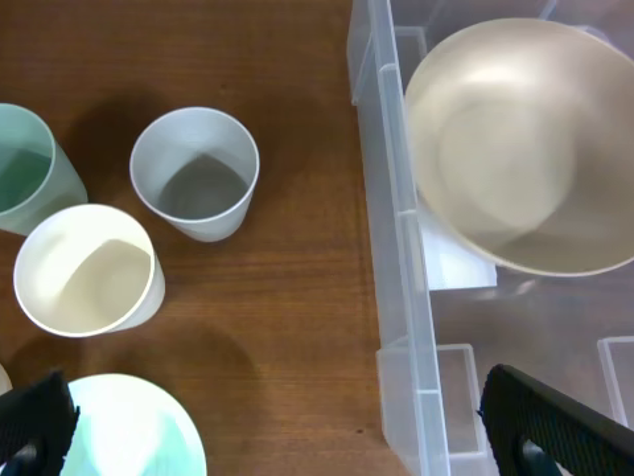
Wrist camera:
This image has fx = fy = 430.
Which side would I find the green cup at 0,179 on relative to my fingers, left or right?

left

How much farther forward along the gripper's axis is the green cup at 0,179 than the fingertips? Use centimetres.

22.6cm

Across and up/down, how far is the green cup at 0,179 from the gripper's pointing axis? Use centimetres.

20.5cm to the left, 2.5cm down

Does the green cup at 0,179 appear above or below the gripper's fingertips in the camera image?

above

